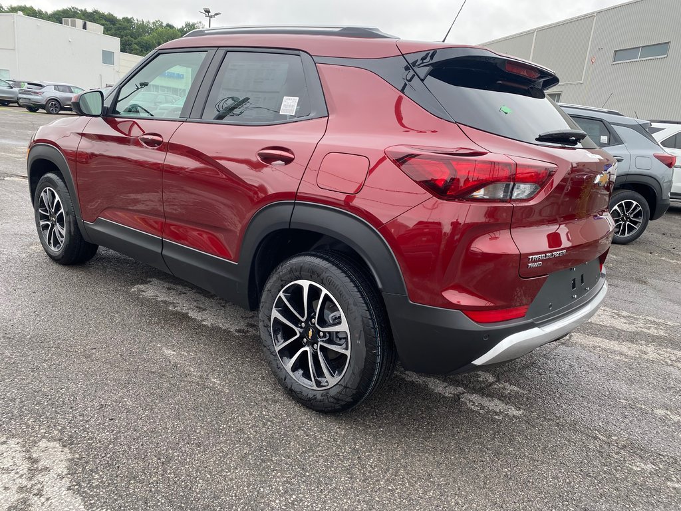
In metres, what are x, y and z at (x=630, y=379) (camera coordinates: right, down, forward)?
(1.77, 0.76, 3.03)

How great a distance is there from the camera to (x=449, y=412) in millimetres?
2557

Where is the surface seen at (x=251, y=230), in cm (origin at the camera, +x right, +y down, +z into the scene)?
(-45, -13, 254)

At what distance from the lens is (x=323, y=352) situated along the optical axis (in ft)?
8.02

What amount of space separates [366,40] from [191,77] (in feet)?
4.11

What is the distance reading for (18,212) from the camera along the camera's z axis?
230 inches

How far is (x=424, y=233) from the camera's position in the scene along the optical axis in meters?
1.98

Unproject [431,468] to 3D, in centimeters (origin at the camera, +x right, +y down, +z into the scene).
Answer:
(39, 91, 212)

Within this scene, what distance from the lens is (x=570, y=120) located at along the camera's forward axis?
2.81m

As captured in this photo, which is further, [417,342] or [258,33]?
[258,33]

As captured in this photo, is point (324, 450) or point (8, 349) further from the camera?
point (8, 349)

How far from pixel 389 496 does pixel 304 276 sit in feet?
3.31

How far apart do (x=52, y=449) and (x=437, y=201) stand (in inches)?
73.5

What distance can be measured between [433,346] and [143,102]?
8.32ft

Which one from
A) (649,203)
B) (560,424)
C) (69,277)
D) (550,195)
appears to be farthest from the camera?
(649,203)

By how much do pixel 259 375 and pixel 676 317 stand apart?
3642 millimetres

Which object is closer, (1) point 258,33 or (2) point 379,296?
(2) point 379,296

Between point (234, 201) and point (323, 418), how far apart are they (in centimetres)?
119

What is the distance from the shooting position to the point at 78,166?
3.64 metres

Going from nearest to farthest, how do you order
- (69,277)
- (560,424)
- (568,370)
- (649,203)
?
(560,424) → (568,370) → (69,277) → (649,203)

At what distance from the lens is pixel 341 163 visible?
2188 millimetres

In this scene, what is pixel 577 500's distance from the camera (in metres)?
2.00

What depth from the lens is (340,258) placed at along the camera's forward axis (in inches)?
91.0
